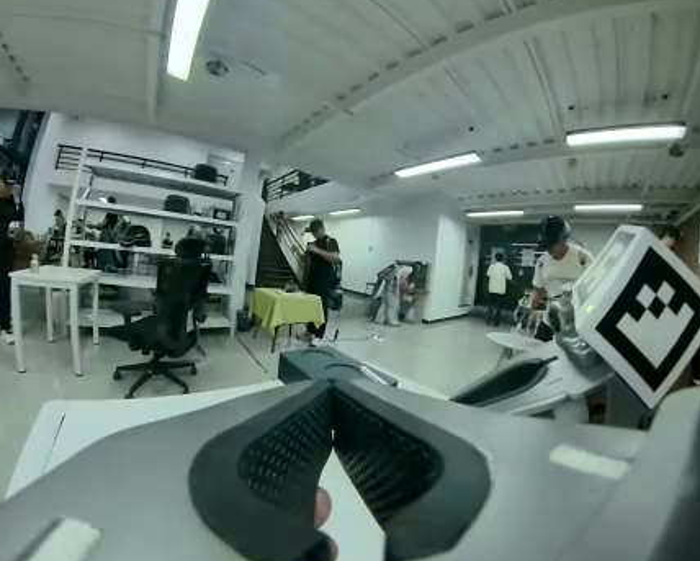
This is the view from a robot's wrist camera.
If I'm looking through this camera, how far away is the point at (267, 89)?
About 216.2 cm.
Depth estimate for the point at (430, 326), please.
508.8 cm, roughly.
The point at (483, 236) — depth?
Somewhere near 639.1 cm.
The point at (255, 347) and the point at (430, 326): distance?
I'd say 366.8 cm.
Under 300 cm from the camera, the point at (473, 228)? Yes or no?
no
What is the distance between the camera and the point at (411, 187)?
The point at (411, 187) sits about 491.4 cm away.
